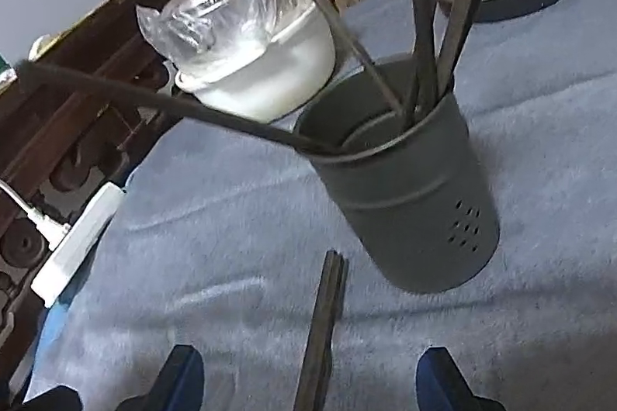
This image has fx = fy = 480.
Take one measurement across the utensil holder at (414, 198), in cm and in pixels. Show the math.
True span ≈ 12.3 cm
Edge pixels: (359, 69), (443, 291)
Span in pixels = √((443 − 359)² + (291 − 69)²) = 237 px
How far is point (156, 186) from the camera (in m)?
0.520
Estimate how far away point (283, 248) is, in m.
0.335
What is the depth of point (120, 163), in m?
0.602
